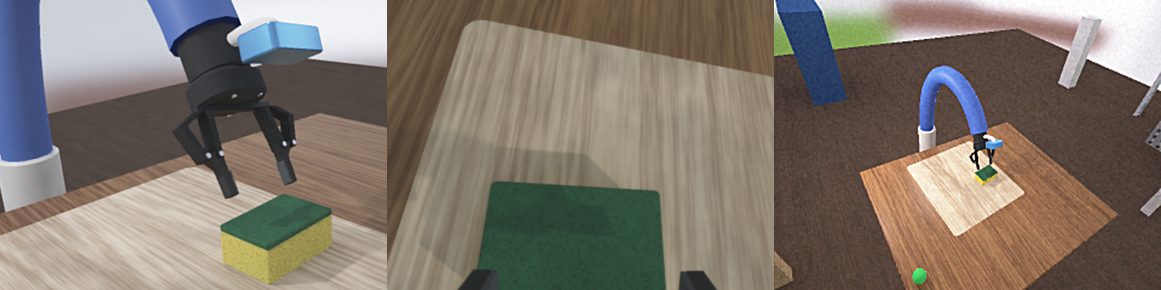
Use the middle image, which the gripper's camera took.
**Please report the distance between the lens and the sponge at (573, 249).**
~12.8 cm.

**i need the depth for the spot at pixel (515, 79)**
~19.9 cm.

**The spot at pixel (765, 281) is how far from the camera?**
~17.3 cm.

